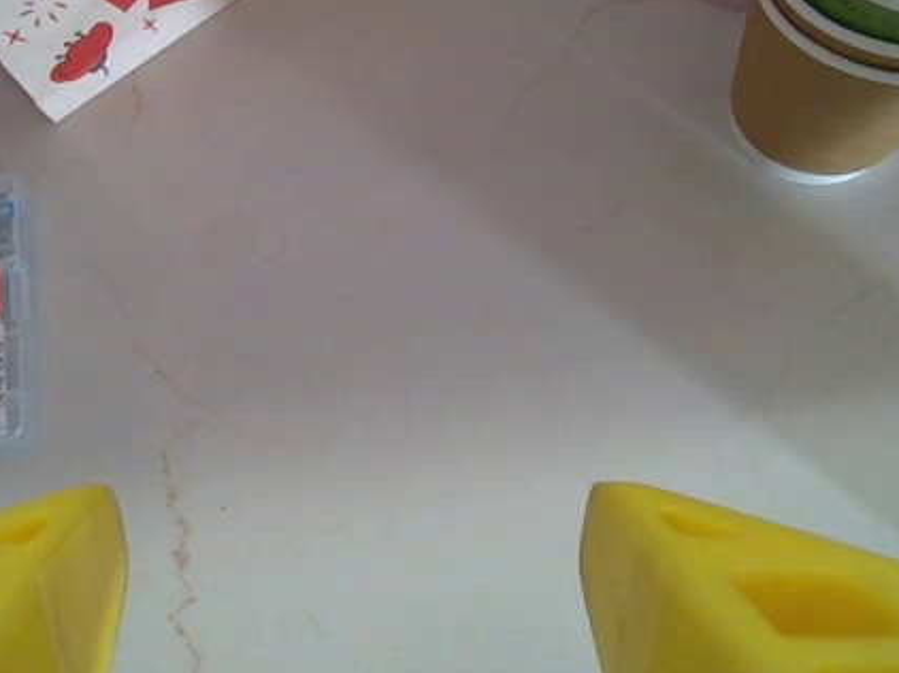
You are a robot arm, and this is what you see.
lateral correction for the tan lidless paper cup located at (821, 116)	Right.
the tan lidless paper cup located at (821, 116) distance along gripper axis	204 millimetres.
